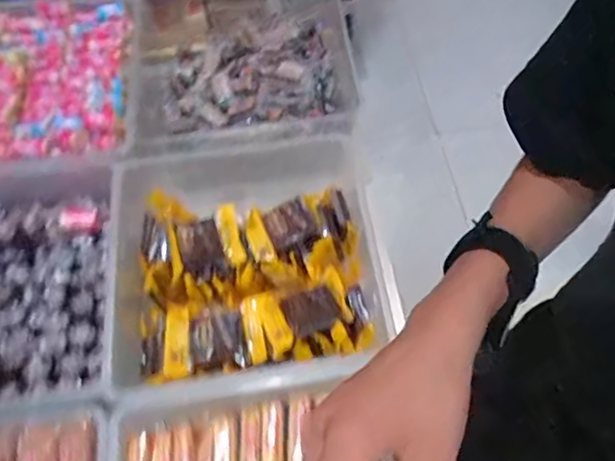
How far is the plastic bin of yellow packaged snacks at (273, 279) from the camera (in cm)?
68.0
